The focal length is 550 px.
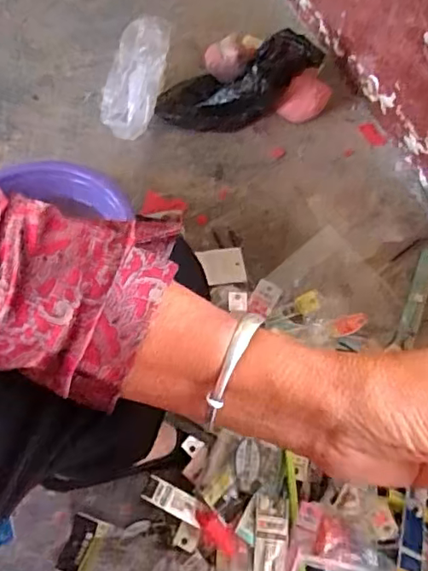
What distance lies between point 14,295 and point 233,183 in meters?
0.683

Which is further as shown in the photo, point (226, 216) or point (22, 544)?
point (226, 216)

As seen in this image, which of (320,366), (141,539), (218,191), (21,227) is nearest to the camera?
(320,366)

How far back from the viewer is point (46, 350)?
283 mm

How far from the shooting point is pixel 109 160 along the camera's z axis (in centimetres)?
97.8

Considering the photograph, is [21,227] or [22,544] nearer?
[21,227]

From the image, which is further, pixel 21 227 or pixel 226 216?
pixel 226 216

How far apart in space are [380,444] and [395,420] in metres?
0.013

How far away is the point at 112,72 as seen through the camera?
100.6 centimetres

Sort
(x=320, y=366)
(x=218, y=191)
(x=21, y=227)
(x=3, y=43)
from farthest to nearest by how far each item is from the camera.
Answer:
(x=3, y=43) → (x=218, y=191) → (x=21, y=227) → (x=320, y=366)

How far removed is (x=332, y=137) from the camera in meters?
1.023

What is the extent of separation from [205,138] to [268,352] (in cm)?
78.1

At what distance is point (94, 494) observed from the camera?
0.699 metres

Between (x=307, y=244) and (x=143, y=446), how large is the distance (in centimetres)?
39.5

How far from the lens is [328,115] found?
1099mm

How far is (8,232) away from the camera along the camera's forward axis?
0.279 m

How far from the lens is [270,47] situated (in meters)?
0.995

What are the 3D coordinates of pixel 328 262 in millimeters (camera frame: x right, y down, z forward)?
(179, -38, 858)

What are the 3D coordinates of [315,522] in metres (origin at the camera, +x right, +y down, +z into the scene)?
(0.110, 0.256, 0.633)

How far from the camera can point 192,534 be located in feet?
2.193

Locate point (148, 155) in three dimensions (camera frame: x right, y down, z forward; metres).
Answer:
(-0.120, -0.240, 0.984)

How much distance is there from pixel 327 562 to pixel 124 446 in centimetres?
25.6

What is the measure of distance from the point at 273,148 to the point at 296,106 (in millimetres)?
91
